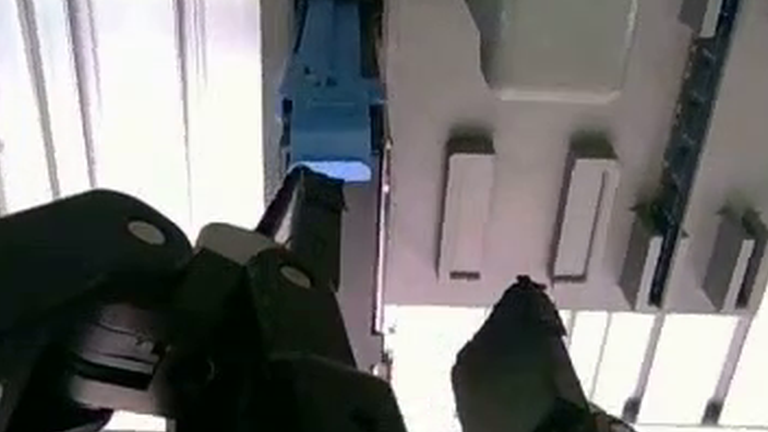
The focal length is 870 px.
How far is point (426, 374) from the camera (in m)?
0.403
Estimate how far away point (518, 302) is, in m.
0.150
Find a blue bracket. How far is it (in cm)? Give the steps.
Position in the image: (330, 88)
Edge pixels: (280, 87), (382, 87)
Size in pixels = 382 - 280 = 102 px
Actual size ~ 2.3 cm
Depth = focal length * actual size / size in pixels = 870 * 2.3 / 102 = 19.6 cm
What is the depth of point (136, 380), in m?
0.106
